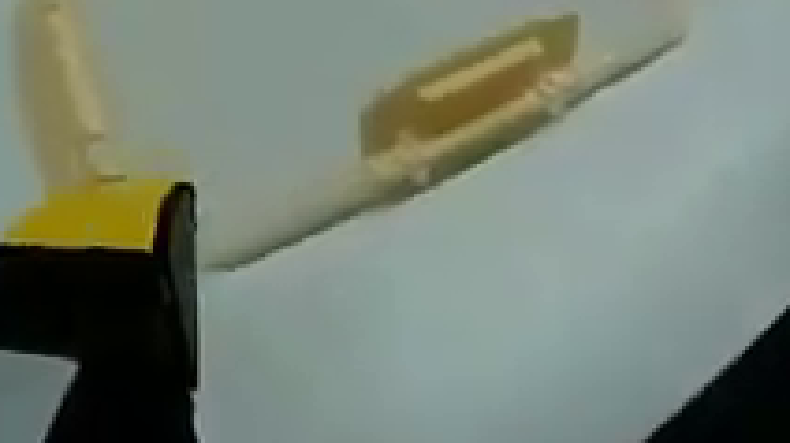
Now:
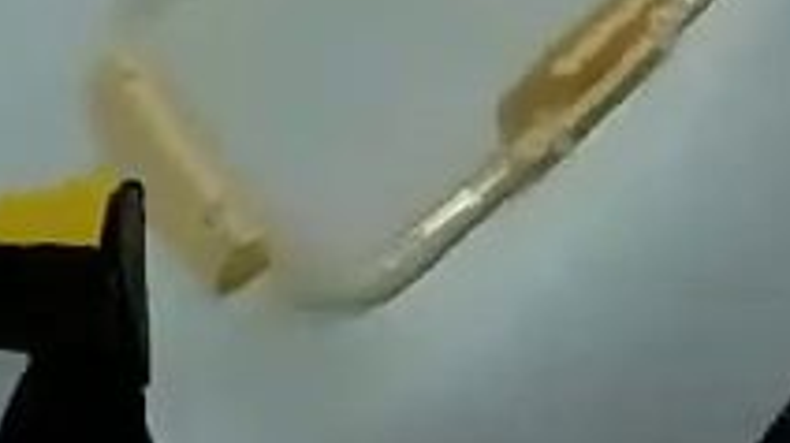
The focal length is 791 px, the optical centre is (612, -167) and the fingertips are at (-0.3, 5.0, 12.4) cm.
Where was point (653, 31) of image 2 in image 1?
[542, 90]
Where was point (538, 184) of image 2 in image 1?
[398, 205]
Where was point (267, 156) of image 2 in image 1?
[154, 110]
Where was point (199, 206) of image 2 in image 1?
[76, 131]
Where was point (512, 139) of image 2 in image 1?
[371, 153]
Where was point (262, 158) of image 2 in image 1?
[149, 110]
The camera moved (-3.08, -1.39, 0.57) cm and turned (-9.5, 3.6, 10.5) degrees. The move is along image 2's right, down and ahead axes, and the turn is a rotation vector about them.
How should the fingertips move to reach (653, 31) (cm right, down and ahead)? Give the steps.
In image 1: (542, 90)
Lens distortion: small
Corrected for the turn = (542, 90) rotated by (9.5, -3.6, -10.5) degrees = (530, -35)
Shift in x = 530 − 653 = -123 px
Pixels from centre = 530 − 612 = -82 px
Depth = (focal length × move right − pixels from centre × move ahead) / shift = (791 × (-3.08) − (-82) × 0.57) / (-123) = (-2436.28 − (-46.74)) / (-123) = -2389.54 / (-123) = 19.4 cm
Right of the camera = (x − centre x) × depth / focal length = (653 − 612) × 19.4 / 791 = 1.0 cm
Down from the camera = (y − centre y) × depth / focal length = (31 − (-167)) × 19.4 / 791 = 4.9 cm
Offset = (right, down, depth) − fingertips = (1.0, 4.9, 19.4) − (-0.3, 5.0, 12.4) = (1.3, -0.1, 7.0) cm
Between the fingers? no
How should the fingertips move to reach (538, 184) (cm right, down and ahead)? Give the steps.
In image 1: (398, 205)
Lens distortion: too large to triangulate
Depth ≈ 17.4 cm
Right of the camera ≈ -1.8 cm
Down from the camera ≈ 8.3 cm
Offset = (right, down, depth) − fingertips = (-1.8, 8.3, 17.4) − (-0.3, 5.0, 12.4) = (-1.5, 3.3, 5.0) cm
Between the fingers? no
